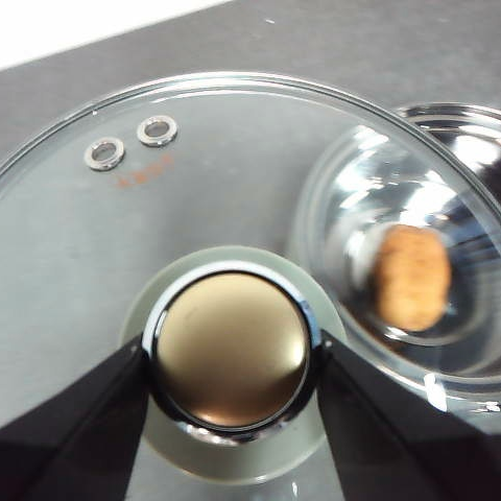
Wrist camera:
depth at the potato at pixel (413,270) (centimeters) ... 38.5
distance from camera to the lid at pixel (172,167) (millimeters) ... 491
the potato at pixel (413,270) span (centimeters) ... 8.4
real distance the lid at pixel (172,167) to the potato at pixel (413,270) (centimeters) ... 25.6
